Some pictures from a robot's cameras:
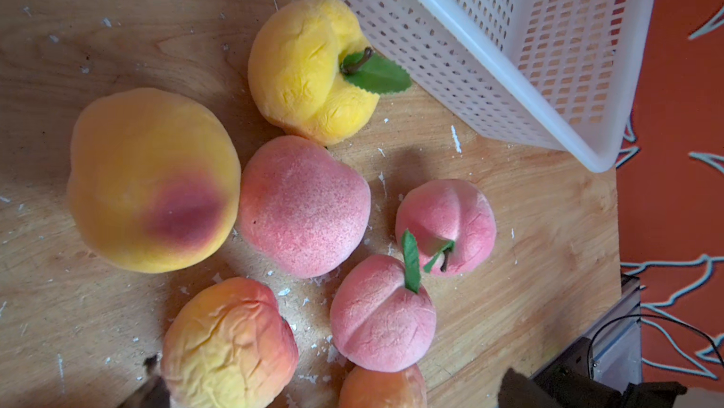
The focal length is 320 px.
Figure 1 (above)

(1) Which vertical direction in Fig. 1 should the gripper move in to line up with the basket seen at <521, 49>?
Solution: up
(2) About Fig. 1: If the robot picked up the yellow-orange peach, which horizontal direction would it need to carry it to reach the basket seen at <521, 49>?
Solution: right
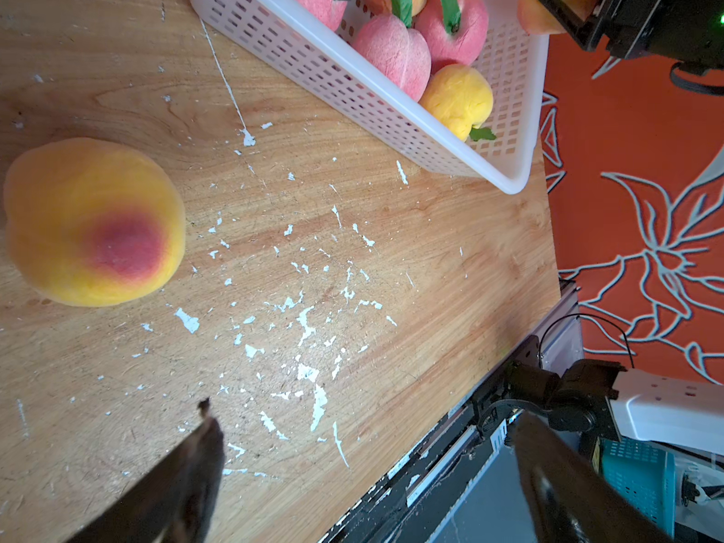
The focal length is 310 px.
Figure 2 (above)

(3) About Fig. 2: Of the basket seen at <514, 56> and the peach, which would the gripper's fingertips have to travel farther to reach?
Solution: basket
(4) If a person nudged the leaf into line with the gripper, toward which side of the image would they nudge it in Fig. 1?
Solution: left
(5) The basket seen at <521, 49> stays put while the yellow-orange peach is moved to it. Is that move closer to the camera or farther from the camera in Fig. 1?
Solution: farther
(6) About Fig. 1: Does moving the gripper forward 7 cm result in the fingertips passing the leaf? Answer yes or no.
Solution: No
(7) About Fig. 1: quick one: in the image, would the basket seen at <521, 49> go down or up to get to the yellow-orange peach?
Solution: down
